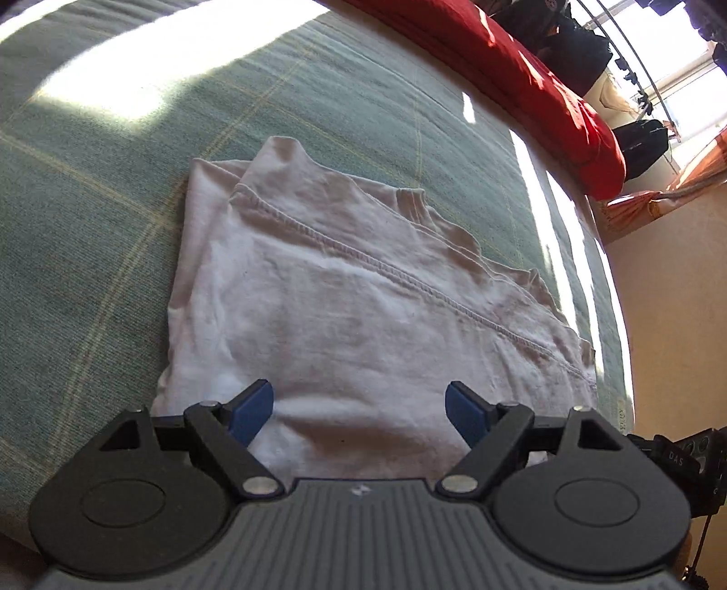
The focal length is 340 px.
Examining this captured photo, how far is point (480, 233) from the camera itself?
0.334m

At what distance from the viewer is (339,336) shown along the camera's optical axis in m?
0.186

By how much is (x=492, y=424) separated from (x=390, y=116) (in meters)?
0.348

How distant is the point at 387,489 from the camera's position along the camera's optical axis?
0.056 meters

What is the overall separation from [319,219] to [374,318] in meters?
0.072

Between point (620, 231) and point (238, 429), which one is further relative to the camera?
point (620, 231)

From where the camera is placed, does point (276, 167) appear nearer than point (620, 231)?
Yes

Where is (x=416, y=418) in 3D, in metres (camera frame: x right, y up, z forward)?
(0.034, -0.066, 0.192)

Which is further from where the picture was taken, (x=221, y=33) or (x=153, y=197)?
(x=221, y=33)

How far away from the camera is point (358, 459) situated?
164 millimetres

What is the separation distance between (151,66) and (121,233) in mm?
169

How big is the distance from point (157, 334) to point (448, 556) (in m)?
0.151

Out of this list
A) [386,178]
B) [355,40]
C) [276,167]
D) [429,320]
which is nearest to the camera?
[276,167]

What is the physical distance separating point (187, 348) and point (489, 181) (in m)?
0.422

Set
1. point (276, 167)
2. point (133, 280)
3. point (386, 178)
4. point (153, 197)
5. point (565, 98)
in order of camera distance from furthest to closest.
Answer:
1. point (565, 98)
2. point (386, 178)
3. point (276, 167)
4. point (153, 197)
5. point (133, 280)

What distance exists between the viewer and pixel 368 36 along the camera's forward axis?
1.408 ft

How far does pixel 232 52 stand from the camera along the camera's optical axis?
0.244 meters

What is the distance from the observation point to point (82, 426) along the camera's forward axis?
105mm

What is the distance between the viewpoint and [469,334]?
0.253 meters

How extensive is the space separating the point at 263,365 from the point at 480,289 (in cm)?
20.1

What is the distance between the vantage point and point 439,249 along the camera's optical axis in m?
0.271

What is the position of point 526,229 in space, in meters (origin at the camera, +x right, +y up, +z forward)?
(0.229, 0.105, 0.419)

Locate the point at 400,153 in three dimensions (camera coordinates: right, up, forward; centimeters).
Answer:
(4.1, 15.1, 31.0)
